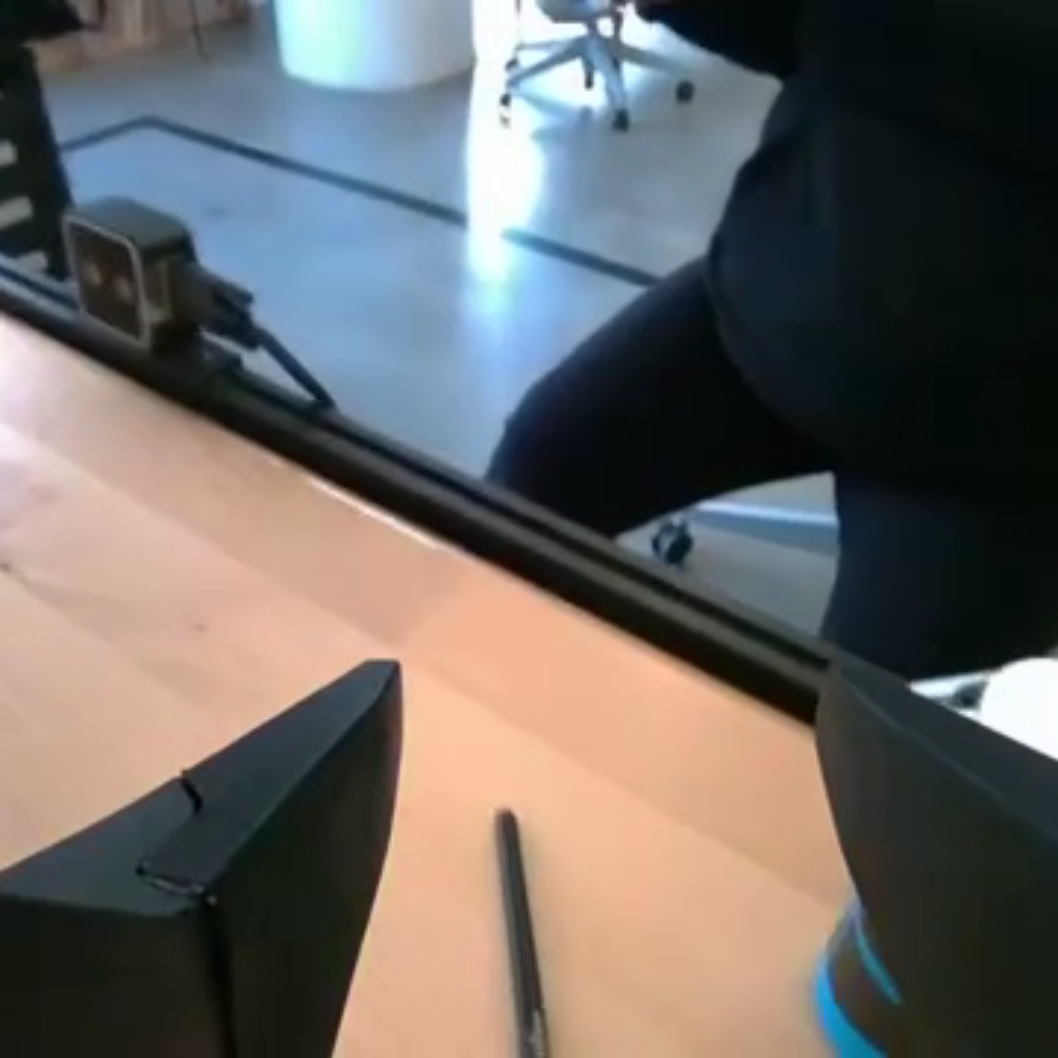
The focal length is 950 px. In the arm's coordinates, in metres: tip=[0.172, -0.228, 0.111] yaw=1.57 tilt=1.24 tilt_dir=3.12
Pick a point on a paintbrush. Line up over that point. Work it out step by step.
Paintbrush: pixel (518, 938)
Where the gripper would land: below the picture
Offset right in the picture ~ -0.007 m
Offset up in the picture ~ 0.035 m
Picture right, in the arm's axes = (cos(yaw), sin(yaw)) = (cos(1.57), sin(1.57)) = (0.001, 1.000)
Picture up, in the arm's axes = (-sin(yaw), cos(yaw)) = (-1.000, 0.001)
Move = offset right * picture right + offset up * picture up = -0.007 * (0.001, 1.000) + 0.035 * (-1.000, 0.001) = (-0.035, -0.007) m
Target = tip + move = (0.172, -0.228) + (-0.035, -0.007) = (0.137, -0.235) m
Length of the move = sqrt((-0.035)**2 + (-0.007)**2) = 0.036 m
Lined up before the move (within 0.02 m)? 0.036 >= 0.02, so no
